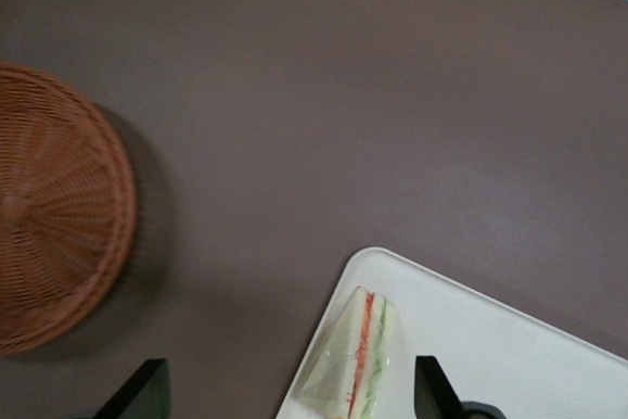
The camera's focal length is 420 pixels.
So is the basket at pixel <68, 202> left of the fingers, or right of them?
For the basket at pixel <68, 202>, it's left.

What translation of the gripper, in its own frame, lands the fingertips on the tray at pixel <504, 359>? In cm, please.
It's 18.8 centimeters right, 15.5 centimeters down and 28.6 centimeters forward.

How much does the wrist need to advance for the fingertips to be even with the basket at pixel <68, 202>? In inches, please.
The basket at pixel <68, 202> is 11.9 inches ahead.

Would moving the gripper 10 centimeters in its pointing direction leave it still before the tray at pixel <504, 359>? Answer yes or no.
yes

